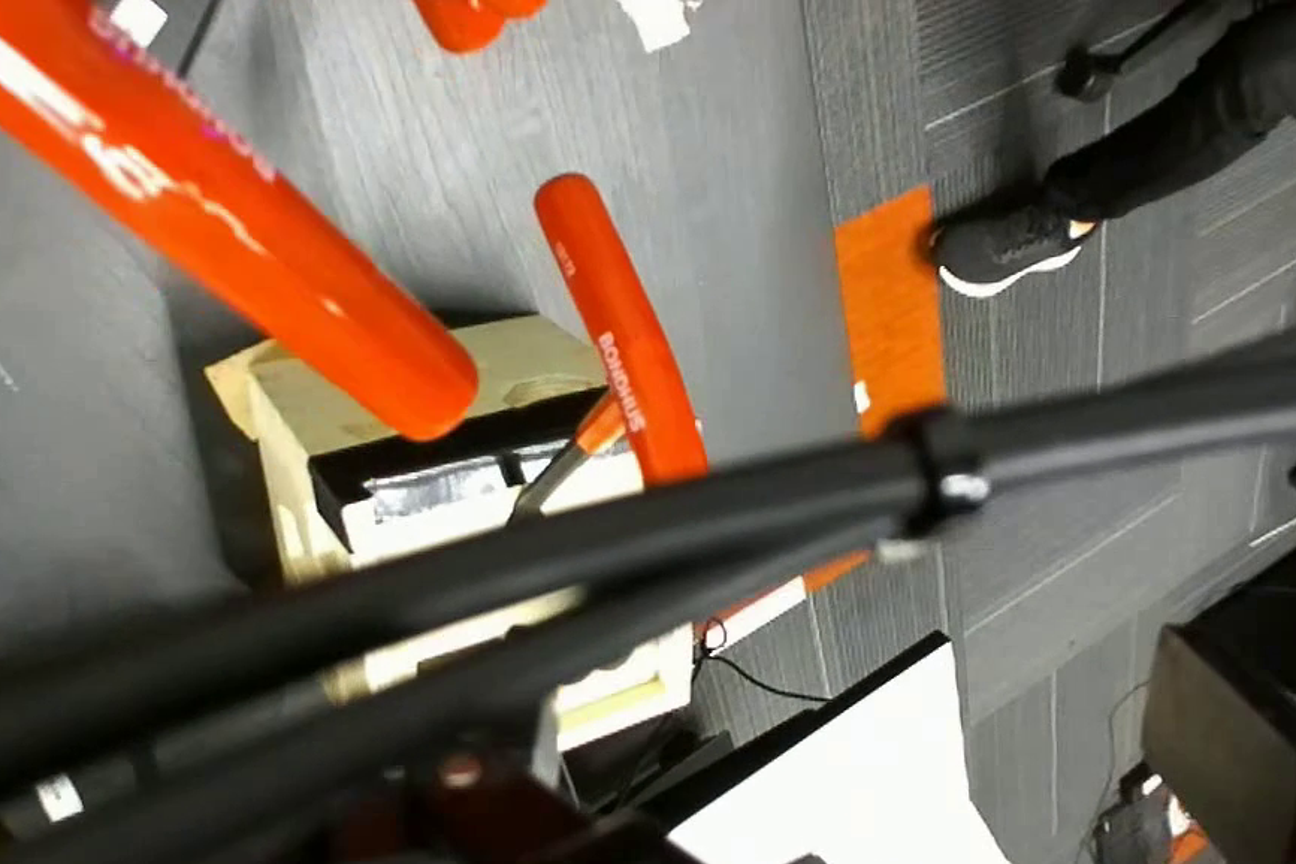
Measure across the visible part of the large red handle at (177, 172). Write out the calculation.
Physical size ≈ 1.8 cm
Endpoints: (133, 230), (218, 121)
Size in pixels = √((218 - 133)² + (230 - 121)²) = 138 px
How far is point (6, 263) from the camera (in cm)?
41.2
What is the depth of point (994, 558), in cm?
217.2
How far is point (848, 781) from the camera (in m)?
1.02
